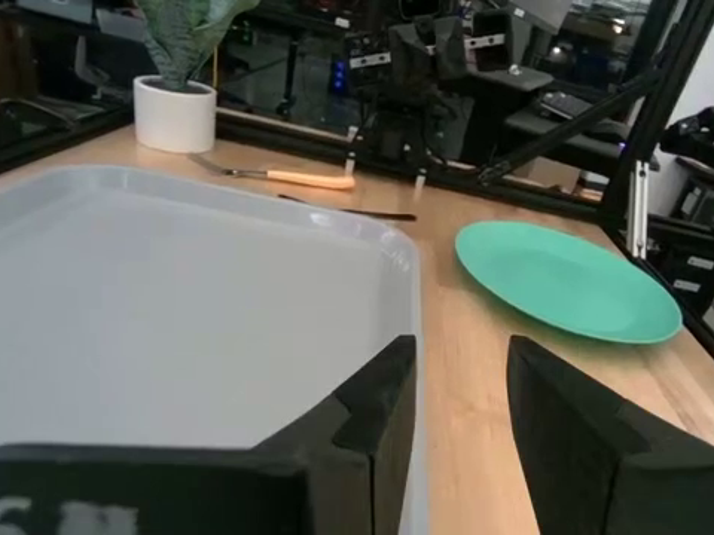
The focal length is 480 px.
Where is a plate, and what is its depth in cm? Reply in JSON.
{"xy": [563, 280], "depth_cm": 59.5}
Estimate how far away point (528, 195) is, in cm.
81.6
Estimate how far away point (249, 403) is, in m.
0.291
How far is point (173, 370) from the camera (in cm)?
29.8
